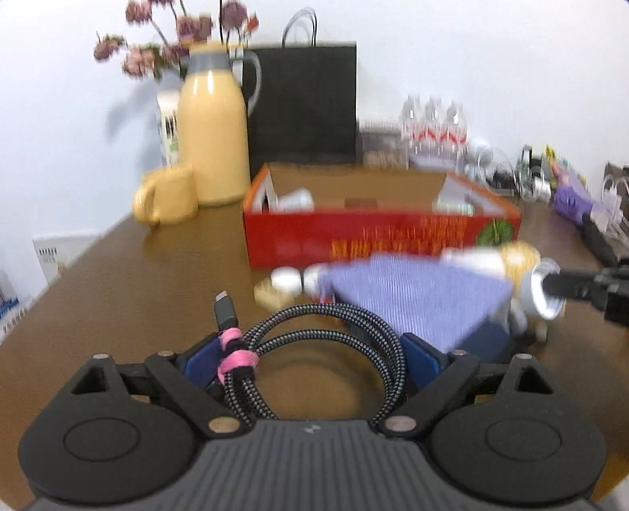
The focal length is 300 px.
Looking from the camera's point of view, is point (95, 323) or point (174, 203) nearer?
point (95, 323)

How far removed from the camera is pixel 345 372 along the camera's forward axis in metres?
0.20

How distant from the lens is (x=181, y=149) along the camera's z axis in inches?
19.50

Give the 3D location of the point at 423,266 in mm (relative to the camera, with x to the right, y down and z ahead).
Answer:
(90, 9, 239)

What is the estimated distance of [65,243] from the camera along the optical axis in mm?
829

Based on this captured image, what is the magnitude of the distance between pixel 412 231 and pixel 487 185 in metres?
0.59

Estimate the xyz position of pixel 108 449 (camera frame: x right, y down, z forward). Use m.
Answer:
(-0.042, 0.039, 0.041)

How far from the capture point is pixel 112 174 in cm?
74.2

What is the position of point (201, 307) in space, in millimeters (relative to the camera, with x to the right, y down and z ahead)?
(-105, 48, 264)

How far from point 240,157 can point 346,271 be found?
0.38 m

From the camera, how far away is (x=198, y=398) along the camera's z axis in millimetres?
68

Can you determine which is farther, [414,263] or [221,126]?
[221,126]

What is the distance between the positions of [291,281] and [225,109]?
0.37 m

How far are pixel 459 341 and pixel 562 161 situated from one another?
38.92 inches

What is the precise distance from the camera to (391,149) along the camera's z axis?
62.6 centimetres

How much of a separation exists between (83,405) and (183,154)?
531 mm

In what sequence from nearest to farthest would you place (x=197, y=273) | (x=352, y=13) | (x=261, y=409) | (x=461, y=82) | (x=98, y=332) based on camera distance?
(x=261, y=409), (x=98, y=332), (x=197, y=273), (x=352, y=13), (x=461, y=82)

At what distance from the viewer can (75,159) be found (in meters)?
0.70

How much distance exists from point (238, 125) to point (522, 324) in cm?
52.5

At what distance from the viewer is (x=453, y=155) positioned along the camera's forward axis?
2.310 ft

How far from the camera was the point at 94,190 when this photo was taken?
2.488 ft

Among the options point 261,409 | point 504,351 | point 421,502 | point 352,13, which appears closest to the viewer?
point 421,502
